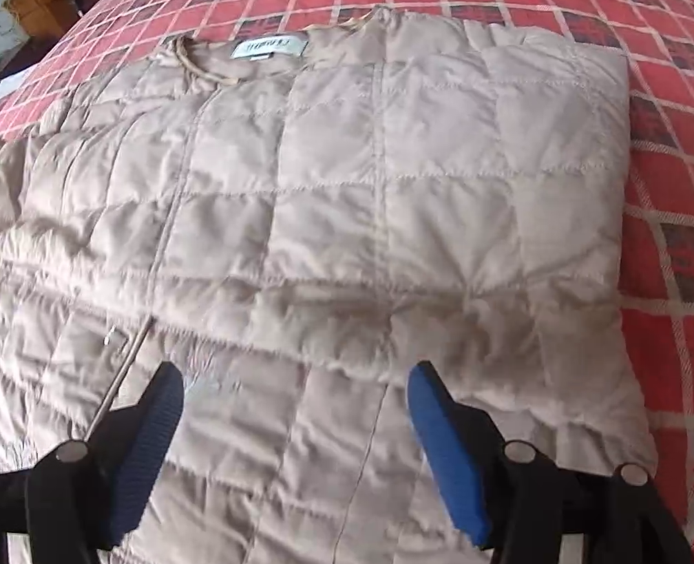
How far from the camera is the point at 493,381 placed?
0.136 m

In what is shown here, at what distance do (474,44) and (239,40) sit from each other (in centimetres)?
19.2

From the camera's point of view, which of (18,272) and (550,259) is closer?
(550,259)

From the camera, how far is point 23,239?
0.746 feet

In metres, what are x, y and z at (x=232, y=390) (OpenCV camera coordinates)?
(-0.047, 0.045, 0.167)

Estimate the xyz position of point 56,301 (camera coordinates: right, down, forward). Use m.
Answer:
(-0.173, 0.014, 0.210)

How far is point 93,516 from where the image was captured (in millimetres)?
57

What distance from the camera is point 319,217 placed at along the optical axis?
178 mm

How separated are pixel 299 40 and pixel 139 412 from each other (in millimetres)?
288

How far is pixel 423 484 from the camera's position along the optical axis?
136 mm

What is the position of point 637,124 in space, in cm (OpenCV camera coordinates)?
(18.0, -9.1, 19.9)

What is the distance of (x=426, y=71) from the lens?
192mm

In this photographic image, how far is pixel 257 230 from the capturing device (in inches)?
7.16

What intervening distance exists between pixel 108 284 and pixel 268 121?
11.9cm

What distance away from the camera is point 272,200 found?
0.187m

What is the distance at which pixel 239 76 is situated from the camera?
27.6 cm

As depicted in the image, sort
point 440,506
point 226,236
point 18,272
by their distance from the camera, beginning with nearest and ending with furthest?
point 440,506 → point 226,236 → point 18,272

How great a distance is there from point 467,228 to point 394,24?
176mm

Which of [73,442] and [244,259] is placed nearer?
[73,442]

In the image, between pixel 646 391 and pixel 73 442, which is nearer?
pixel 73 442

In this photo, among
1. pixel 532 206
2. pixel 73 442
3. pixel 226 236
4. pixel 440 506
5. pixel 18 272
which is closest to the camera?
pixel 73 442

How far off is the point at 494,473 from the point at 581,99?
0.570 feet

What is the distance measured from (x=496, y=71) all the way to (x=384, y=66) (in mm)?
60
